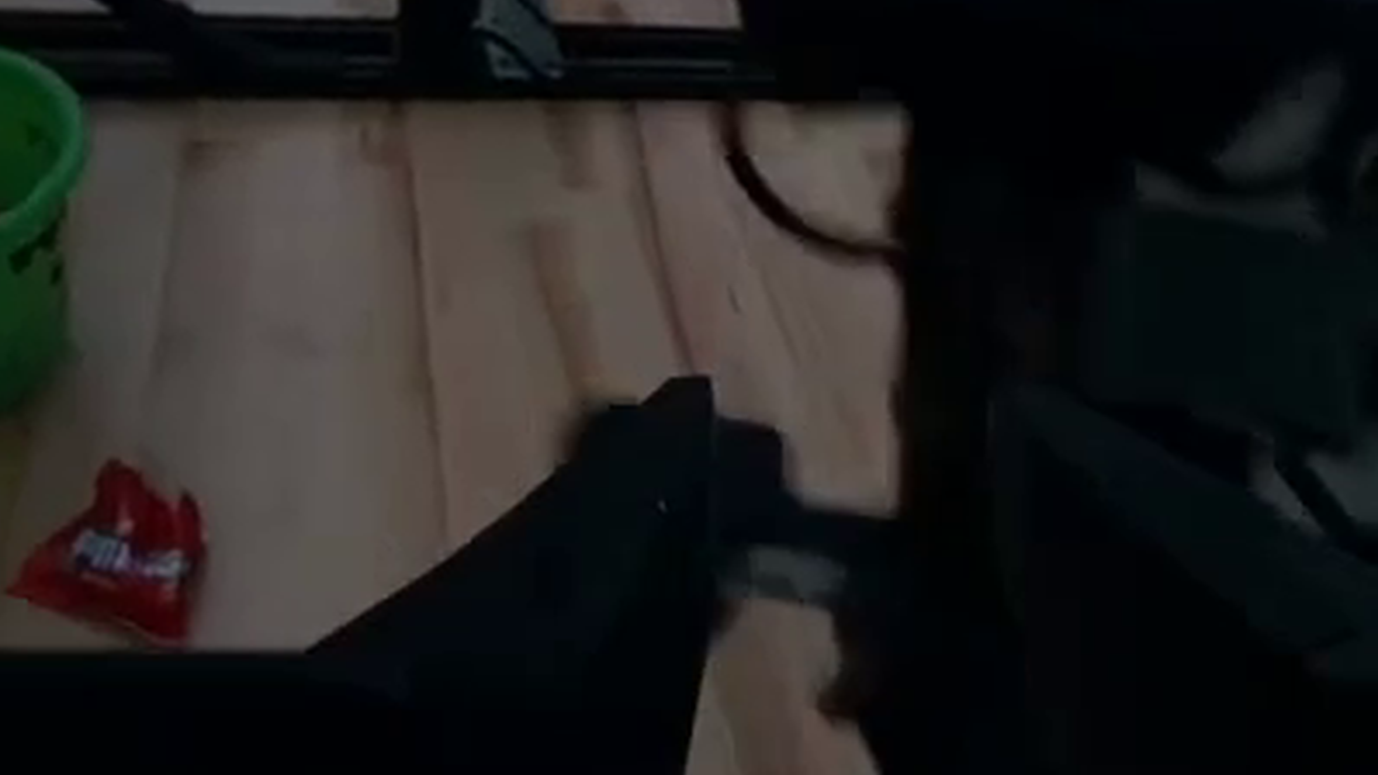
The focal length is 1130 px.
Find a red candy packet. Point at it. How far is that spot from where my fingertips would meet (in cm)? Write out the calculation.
Where the fingertips would meet: at (866, 422), depth: about 10.9 cm
Red candy packet: at (112, 569), depth: about 47.9 cm
Ahead = object depth - fingertip depth = 47.9 - 10.9 = 37.0 cm
Right of the fingertips: about -28.7 cm
Down from the fingertips: about 12.6 cm
Total distance = sqrt(ahead^2 + right^2 + down^2) = sqrt(37.0^2 + (-28.7)^2 + 12.6^2) = 48.5 cm
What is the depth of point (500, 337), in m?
0.64
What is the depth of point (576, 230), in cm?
71.8
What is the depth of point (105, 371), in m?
0.56
